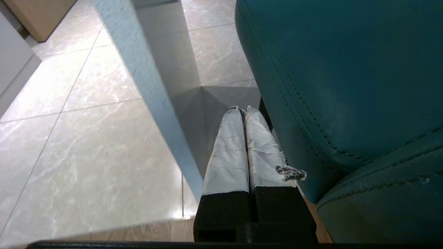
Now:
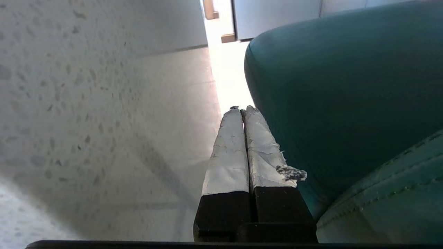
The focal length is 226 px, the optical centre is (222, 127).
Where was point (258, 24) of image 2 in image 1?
out of view
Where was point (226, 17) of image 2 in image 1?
out of view
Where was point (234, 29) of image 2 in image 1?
out of view
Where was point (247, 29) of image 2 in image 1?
out of view
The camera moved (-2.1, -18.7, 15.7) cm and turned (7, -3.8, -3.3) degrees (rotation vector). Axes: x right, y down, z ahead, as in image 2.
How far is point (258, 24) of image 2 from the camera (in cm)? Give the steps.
In image 1: out of view, so can't triangulate
Depth ~ 174.0 cm
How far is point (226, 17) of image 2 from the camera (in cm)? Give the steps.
In image 1: out of view, so can't triangulate
Depth ~ 172.9 cm
